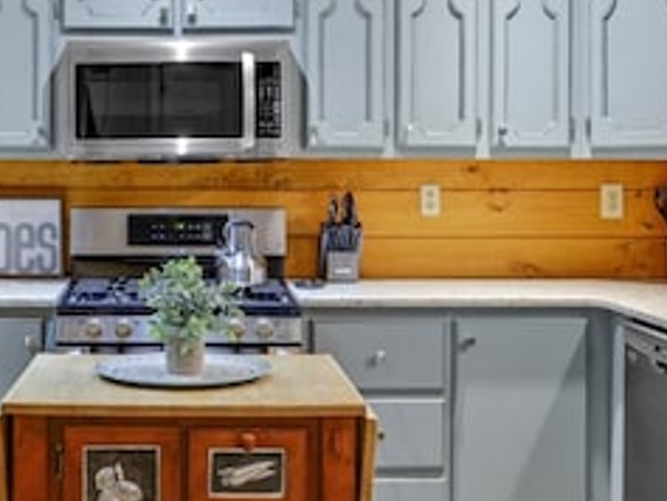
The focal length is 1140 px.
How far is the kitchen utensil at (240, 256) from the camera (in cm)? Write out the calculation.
Opposite edges: (240, 216), (240, 289)
Actual size: about 25.7 cm
Size in pixels = 289 - 216 = 73 px
Depth = focal length * actual size / size in pixels = 1140 * 25.7 / 73 = 401.3 cm
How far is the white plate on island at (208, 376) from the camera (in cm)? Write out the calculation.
Opposite edges: (96, 370), (269, 370)
Actual size: about 38.4 cm
Size in pixels = 269 - 96 = 173 px
Depth = focal length * actual size / size in pixels = 1140 * 38.4 / 173 = 253.0 cm
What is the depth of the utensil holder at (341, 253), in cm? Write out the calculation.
Opposite edges: (341, 224), (341, 282)
Actual size: about 21.2 cm
Size in pixels = 282 - 224 = 58 px
Depth = focal length * actual size / size in pixels = 1140 * 21.2 / 58 = 416.7 cm
